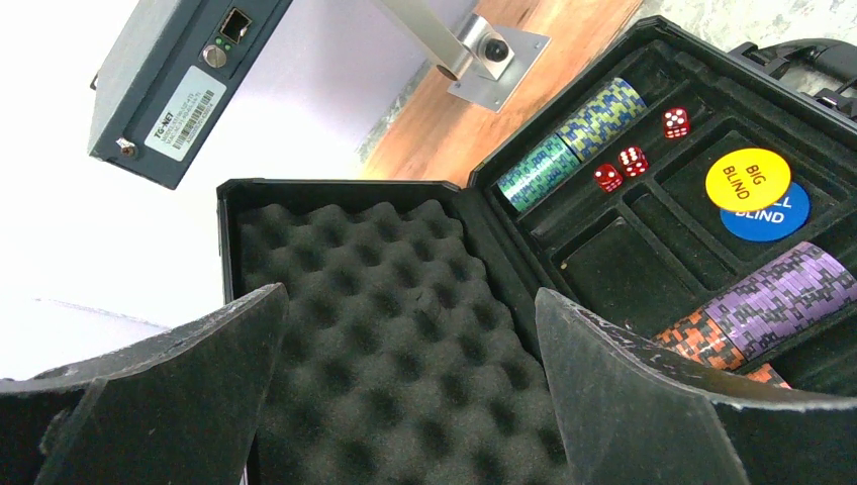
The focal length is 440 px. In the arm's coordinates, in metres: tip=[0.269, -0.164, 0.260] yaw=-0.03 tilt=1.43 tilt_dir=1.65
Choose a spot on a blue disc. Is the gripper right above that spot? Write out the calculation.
Blue disc: at (760, 226)
Where the gripper would land: (615, 396)
Gap right in the image ≈ 0.118 m
Gap up in the image ≈ 0.098 m
Image right, in the arm's axes = (cos(yaw), sin(yaw)) = (cos(-0.03), sin(-0.03)) = (1.000, -0.030)
Image up, in the arm's axes = (-sin(yaw), cos(yaw)) = (0.030, 1.000)
Move = gap right × image right + gap up × image up = 0.118 × (1.000, -0.030) + 0.098 × (0.030, 1.000) = (0.121, 0.094) m
New position = tip + move = (0.269, -0.164) + (0.121, 0.094) = (0.390, -0.070) m
Length of the move = √(0.121² + 0.094²) = 0.153 m
Lined up (within 0.02 m)? 0.153 ≥ 0.02, so no
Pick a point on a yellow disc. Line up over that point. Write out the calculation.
Yellow disc: at (748, 181)
Where the gripper would land: (615, 396)
Gap right in the image ≈ 0.122 m
Gap up in the image ≈ 0.132 m
Image right, in the arm's axes = (cos(yaw), sin(yaw)) = (cos(-0.03), sin(-0.03)) = (1.000, -0.030)
Image up, in the arm's axes = (-sin(yaw), cos(yaw)) = (0.030, 1.000)
Move = gap right × image right + gap up × image up = 0.122 × (1.000, -0.030) + 0.132 × (0.030, 1.000) = (0.126, 0.128) m
New position = tip + move = (0.269, -0.164) + (0.126, 0.128) = (0.395, -0.036) m
Length of the move = √(0.126² + 0.128²) = 0.180 m
Lined up before the move (within 0.02 m)? 0.180 ≥ 0.02, so no
